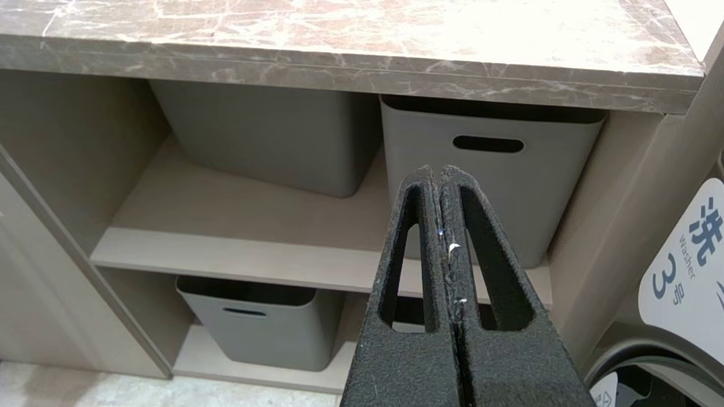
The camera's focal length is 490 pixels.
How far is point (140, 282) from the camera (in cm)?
92.4
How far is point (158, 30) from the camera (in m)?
0.426
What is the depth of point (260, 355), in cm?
104.3
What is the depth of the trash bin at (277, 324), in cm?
94.9
